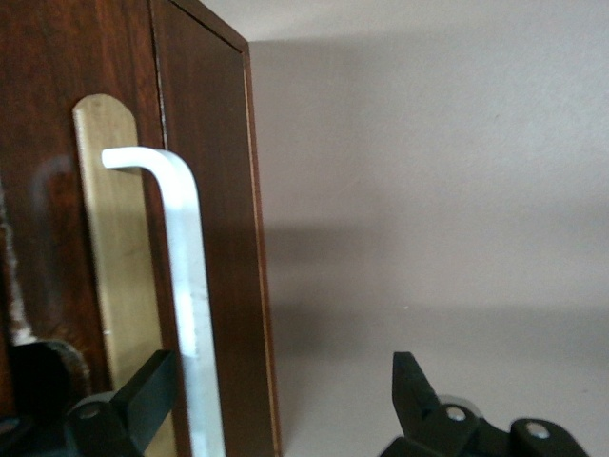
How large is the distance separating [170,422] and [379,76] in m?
0.24

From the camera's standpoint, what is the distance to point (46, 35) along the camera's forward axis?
0.12 metres

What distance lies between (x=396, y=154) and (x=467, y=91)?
0.198 ft

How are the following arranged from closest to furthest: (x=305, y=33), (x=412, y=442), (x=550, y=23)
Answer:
(x=412, y=442) < (x=550, y=23) < (x=305, y=33)

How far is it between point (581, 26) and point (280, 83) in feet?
0.64

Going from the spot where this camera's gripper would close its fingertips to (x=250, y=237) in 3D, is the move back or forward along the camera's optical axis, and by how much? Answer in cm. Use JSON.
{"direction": "forward", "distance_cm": 10.7}

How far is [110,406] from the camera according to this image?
0.354 feet

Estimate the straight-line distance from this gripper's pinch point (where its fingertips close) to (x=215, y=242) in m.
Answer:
0.09

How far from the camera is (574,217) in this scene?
0.769ft

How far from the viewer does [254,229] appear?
11.02 inches

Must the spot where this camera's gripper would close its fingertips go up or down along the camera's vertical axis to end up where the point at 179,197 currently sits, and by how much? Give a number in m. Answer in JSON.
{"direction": "up", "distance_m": 0.075}

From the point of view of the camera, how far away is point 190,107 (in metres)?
0.20

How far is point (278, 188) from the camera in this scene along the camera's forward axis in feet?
0.95

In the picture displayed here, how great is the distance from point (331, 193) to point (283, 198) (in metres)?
0.04

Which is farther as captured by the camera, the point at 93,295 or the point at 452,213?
the point at 452,213

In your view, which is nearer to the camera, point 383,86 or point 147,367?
point 147,367

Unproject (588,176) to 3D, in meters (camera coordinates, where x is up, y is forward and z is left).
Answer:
(0.035, 0.229, -0.176)

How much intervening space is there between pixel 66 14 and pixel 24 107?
0.131 ft

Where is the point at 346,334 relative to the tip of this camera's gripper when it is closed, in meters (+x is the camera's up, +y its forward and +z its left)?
(-0.018, 0.124, -0.041)

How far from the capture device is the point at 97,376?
132mm

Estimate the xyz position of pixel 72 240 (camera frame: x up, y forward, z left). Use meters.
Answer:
(-0.003, 0.125, 0.080)

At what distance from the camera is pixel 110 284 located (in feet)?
0.44

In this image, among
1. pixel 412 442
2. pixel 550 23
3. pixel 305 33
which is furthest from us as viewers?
pixel 305 33

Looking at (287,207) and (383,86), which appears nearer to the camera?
(383,86)

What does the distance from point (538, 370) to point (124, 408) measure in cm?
26.1

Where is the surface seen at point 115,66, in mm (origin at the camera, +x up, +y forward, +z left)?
(66, 145, 76)

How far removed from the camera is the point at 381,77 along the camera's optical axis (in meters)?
0.26
